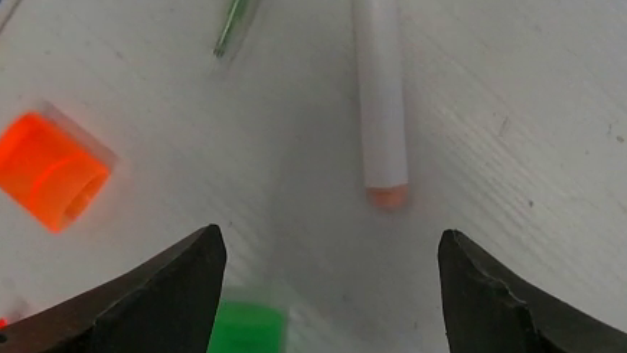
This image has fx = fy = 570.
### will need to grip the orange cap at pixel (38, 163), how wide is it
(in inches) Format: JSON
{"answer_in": 1.3}

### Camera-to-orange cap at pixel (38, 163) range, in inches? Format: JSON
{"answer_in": 6.8}

